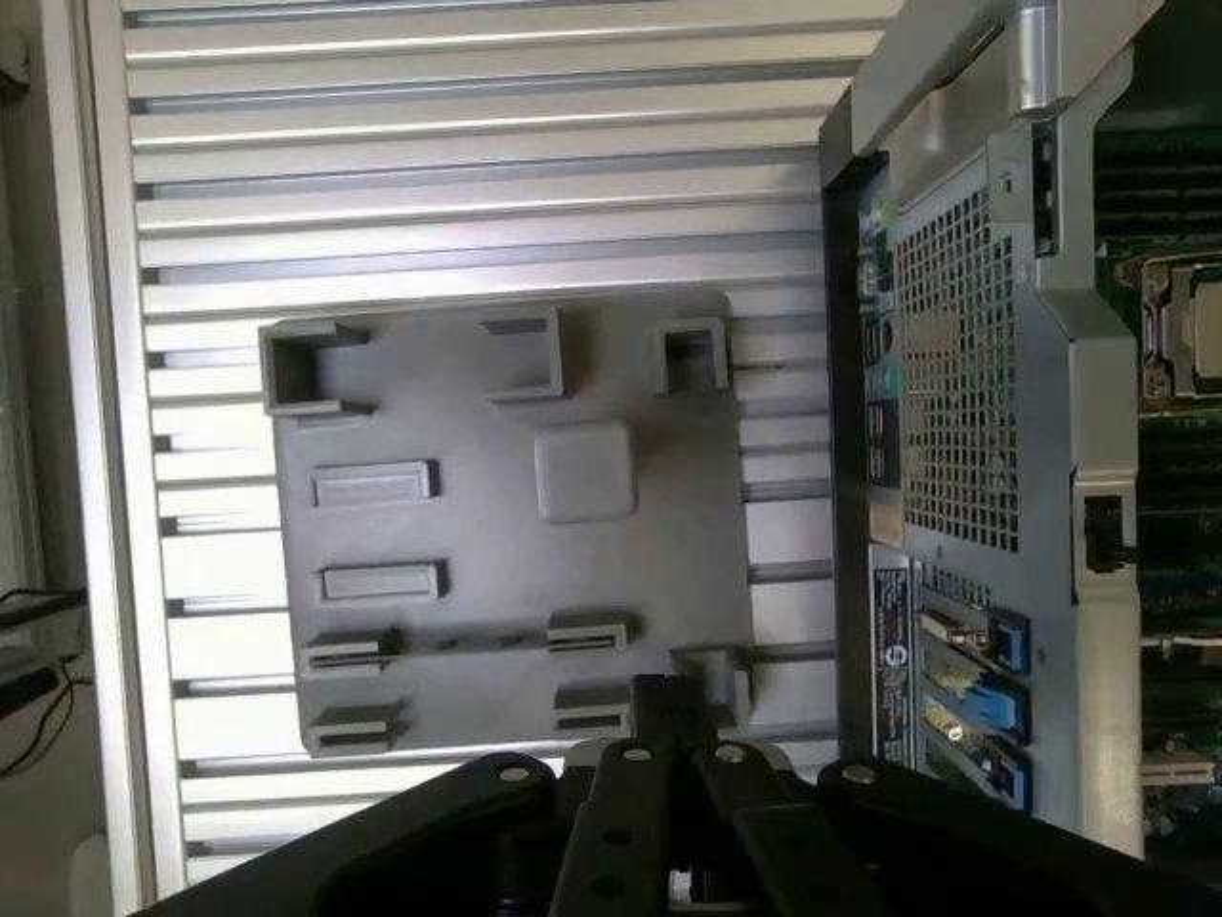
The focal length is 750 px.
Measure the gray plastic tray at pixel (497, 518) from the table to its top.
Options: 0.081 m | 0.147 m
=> 0.147 m
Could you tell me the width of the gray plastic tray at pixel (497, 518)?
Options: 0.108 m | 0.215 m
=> 0.215 m
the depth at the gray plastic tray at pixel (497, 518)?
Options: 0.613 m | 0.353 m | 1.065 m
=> 0.353 m
